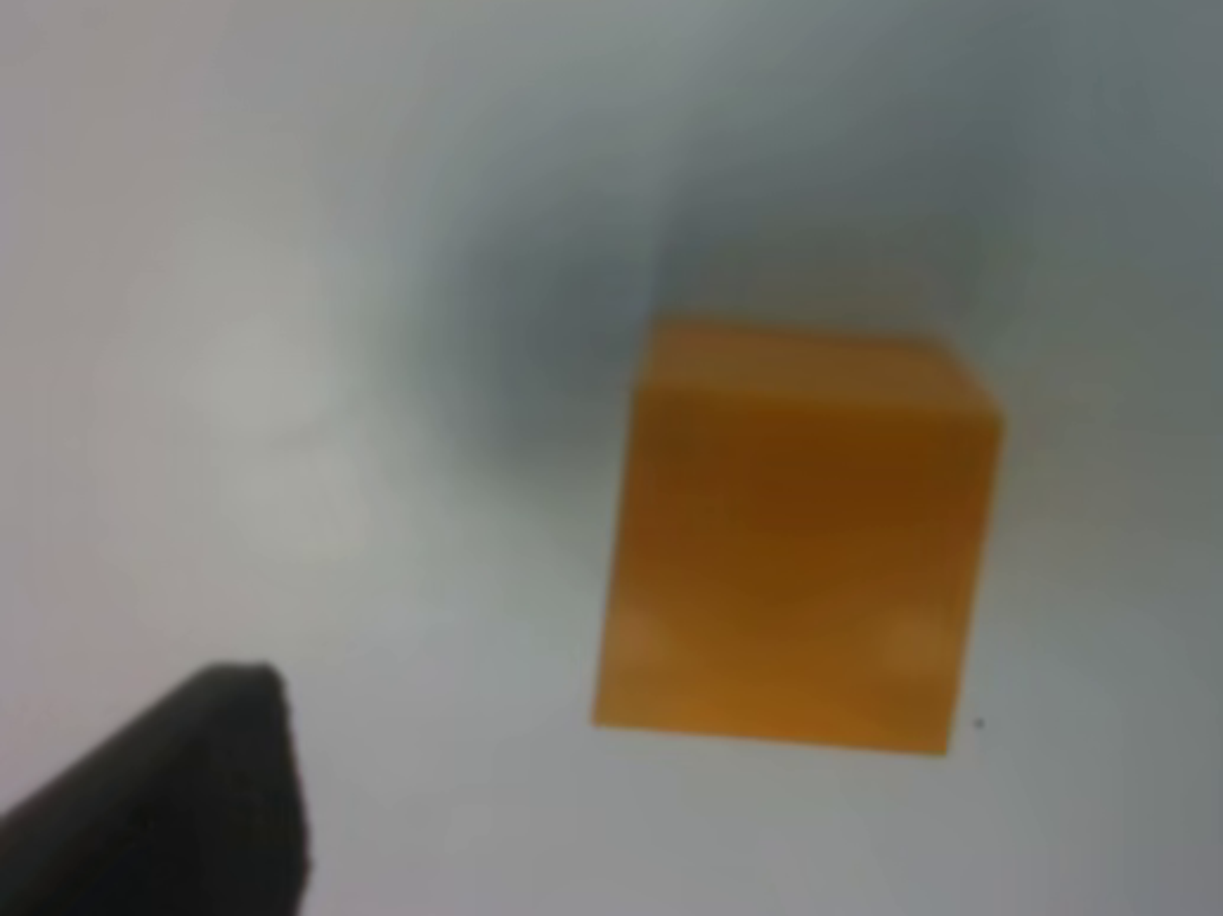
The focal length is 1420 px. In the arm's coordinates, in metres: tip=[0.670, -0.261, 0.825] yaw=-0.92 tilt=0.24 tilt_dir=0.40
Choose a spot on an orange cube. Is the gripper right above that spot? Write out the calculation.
Orange cube: pixel (803, 538)
Where the gripper would land: (774, 593)
Offset right in the image: about 0.003 m
Offset up in the image: about 0.006 m
Image right, in the arm's axes = (cos(yaw), sin(yaw)) = (cos(-0.92), sin(-0.92)) = (0.606, -0.796)
Image up, in the arm's axes = (-sin(yaw), cos(yaw)) = (0.796, 0.606)
Move = offset right * image right + offset up * image up = 0.003 * (0.606, -0.796) + 0.006 * (0.796, 0.606) = (0.007, 0.001) m
New position = tip + move = (0.670, -0.261) + (0.007, 0.001) = (0.677, -0.260) m
Length of the move = sqrt(0.007^2 + 0.001^2) = 0.007 m
Lined up (within 0.02 m)? 0.007 < 0.02, so yes
